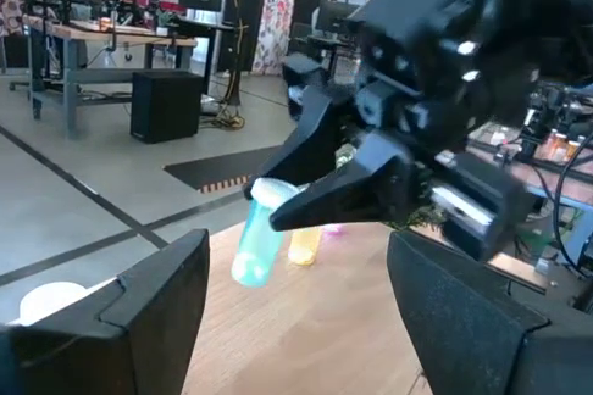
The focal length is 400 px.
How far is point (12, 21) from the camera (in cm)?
452.0
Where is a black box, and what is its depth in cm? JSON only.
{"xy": [166, 88], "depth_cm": 324.5}
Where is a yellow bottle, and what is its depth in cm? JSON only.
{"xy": [305, 243], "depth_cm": 33.4}
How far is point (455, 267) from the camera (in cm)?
8.1
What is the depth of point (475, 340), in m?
0.070
